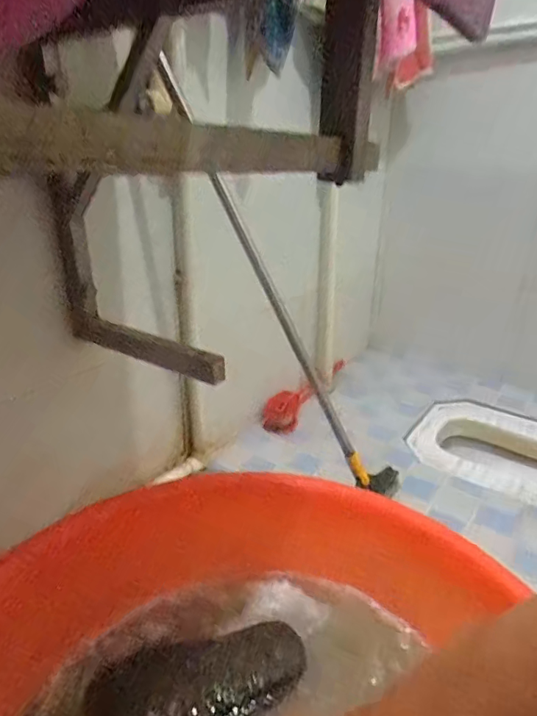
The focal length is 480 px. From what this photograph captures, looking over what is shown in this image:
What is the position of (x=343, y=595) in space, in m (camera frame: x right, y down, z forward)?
(0.103, 0.327, 0.654)

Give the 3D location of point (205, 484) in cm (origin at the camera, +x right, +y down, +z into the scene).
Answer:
(-9.2, 18.5, 69.5)

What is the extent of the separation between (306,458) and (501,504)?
0.410 meters

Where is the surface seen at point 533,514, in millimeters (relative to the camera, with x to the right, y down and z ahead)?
(520, 308, 935)

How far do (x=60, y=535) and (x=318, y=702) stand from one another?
391mm

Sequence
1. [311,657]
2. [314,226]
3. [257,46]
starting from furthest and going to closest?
[314,226]
[257,46]
[311,657]

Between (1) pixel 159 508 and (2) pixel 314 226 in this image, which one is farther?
(2) pixel 314 226

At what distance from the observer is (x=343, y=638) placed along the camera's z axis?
60.4 centimetres

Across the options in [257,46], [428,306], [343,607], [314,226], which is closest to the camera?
[343,607]

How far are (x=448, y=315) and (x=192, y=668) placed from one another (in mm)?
1155

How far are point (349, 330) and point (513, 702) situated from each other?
4.121 feet

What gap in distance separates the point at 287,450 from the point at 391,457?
236 mm

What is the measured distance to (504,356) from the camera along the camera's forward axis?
1435 mm

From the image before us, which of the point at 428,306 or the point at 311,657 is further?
the point at 428,306

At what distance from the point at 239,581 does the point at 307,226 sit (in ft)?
2.650

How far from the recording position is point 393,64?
119.4 centimetres

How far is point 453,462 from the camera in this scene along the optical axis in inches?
42.63

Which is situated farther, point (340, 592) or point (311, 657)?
point (340, 592)

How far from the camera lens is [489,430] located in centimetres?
123.9

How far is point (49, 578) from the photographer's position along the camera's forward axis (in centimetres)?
64.2

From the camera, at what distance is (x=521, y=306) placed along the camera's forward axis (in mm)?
1286

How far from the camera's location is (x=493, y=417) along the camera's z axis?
51.08 inches

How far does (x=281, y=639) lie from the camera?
0.586 metres
